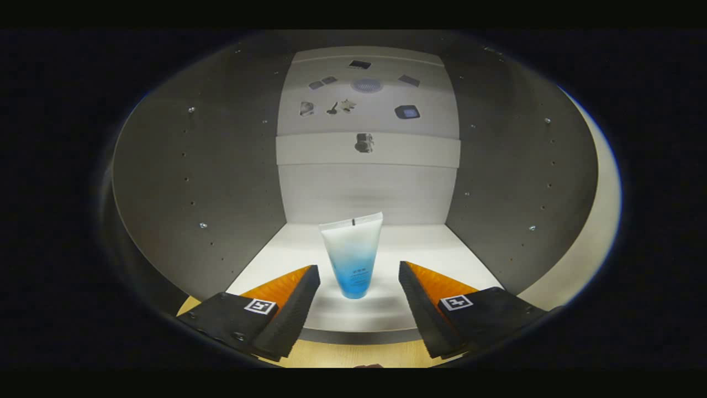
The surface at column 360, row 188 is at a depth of 14.6in.
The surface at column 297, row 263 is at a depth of 9.7in.
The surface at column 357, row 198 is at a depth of 14.9in.
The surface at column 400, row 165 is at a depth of 13.6in.
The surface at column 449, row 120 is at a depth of 11.9in.
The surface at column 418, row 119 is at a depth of 12.1in.
